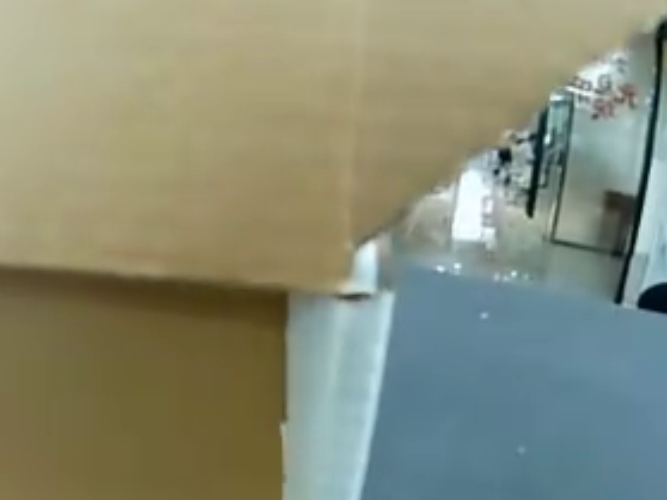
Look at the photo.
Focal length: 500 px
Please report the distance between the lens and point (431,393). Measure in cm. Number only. 30.1
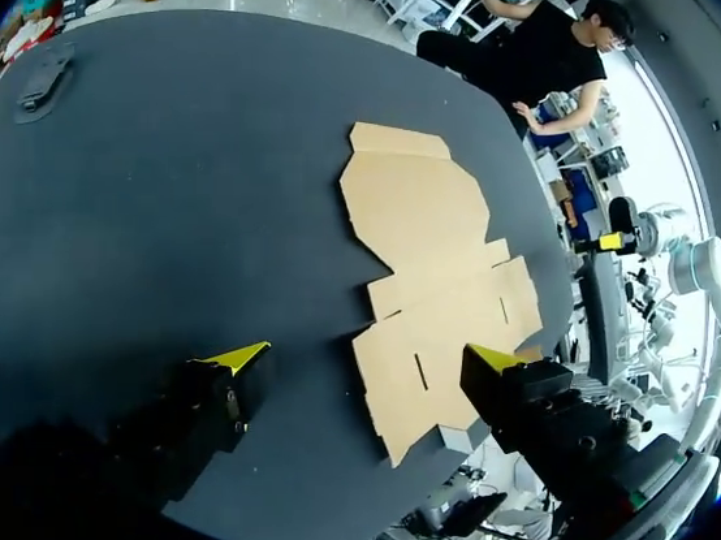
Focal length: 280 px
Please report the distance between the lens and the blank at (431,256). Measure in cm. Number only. 30.7
